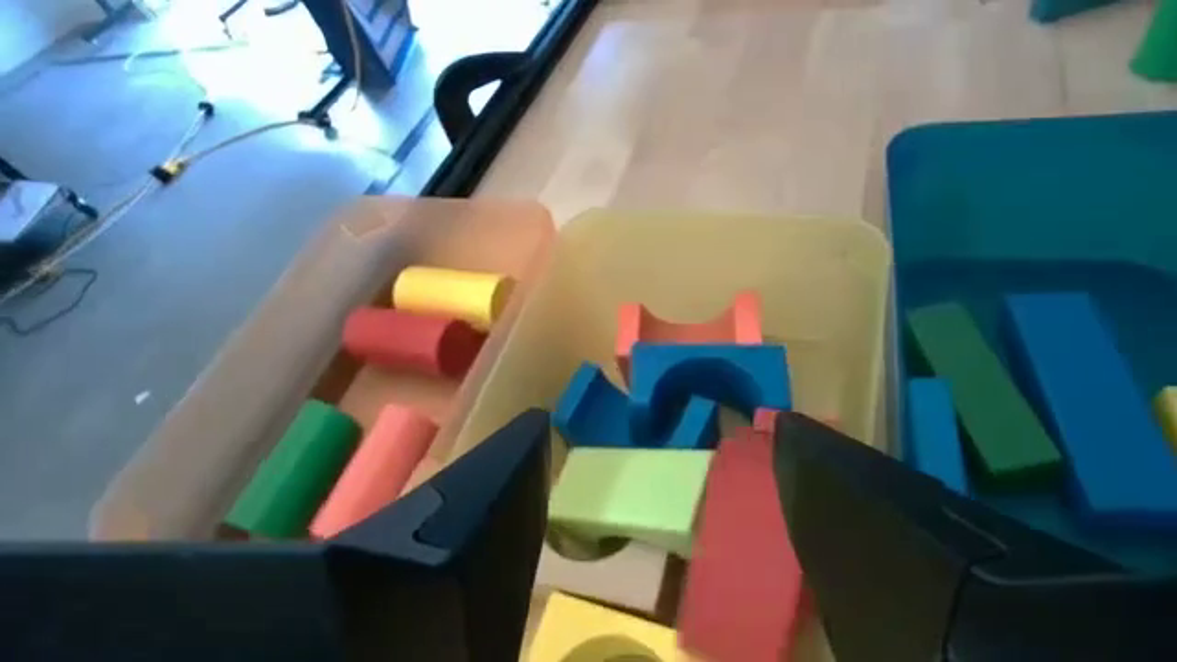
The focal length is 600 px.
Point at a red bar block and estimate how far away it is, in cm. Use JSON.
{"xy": [427, 342], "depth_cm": 28.3}
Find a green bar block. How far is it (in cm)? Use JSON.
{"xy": [291, 484], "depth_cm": 25.2}
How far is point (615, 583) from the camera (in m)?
0.193
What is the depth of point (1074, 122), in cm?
21.8
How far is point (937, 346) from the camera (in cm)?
23.1
